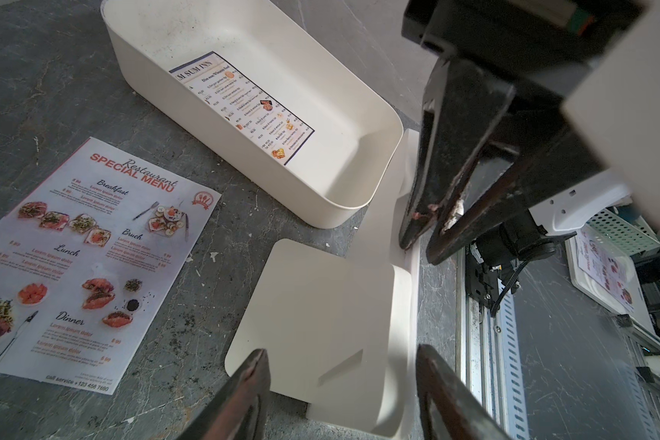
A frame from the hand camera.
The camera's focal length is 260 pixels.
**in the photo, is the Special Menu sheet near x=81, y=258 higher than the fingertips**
Yes.

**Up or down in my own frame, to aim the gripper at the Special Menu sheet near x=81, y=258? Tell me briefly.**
Go down.

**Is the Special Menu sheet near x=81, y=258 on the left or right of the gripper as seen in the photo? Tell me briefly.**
The Special Menu sheet near x=81, y=258? left.

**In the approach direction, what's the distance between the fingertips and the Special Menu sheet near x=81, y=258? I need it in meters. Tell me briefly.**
Roughly 0.128 metres ahead of the tips.

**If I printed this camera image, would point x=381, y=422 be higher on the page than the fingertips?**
No.

